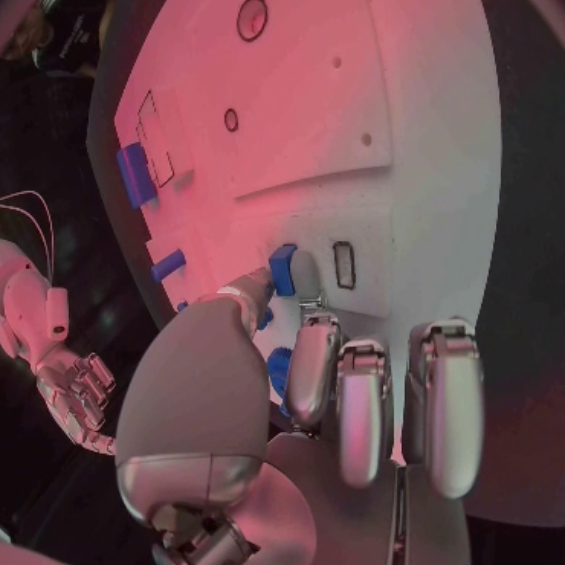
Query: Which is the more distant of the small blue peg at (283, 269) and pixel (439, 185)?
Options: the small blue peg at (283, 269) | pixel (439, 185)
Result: the small blue peg at (283, 269)
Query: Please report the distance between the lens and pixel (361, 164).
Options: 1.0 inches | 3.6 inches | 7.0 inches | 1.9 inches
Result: 3.6 inches
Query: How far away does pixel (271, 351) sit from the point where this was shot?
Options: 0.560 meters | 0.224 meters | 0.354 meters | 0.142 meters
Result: 0.224 meters
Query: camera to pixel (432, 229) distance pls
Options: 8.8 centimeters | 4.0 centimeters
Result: 8.8 centimeters
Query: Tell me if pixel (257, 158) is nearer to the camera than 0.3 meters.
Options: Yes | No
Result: Yes
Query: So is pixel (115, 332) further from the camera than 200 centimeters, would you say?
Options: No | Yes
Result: No
